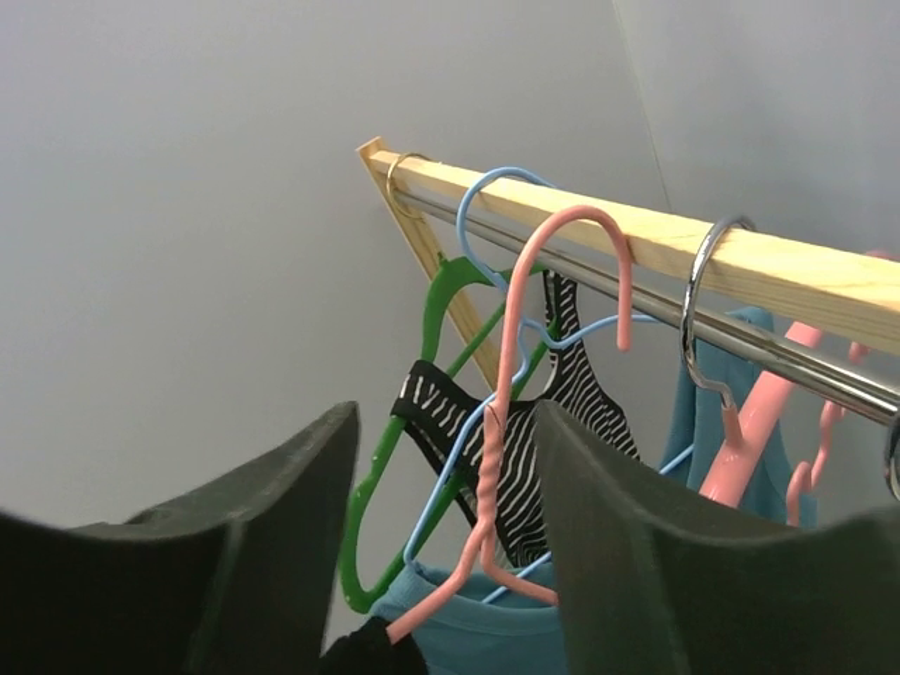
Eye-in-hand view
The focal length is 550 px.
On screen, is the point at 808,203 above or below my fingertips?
In the picture, the point at 808,203 is above the fingertips.

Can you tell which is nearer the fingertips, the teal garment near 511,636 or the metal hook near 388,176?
Out of the teal garment near 511,636 and the metal hook near 388,176, the TCP is closer to the teal garment.

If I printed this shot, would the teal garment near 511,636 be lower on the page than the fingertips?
Yes.

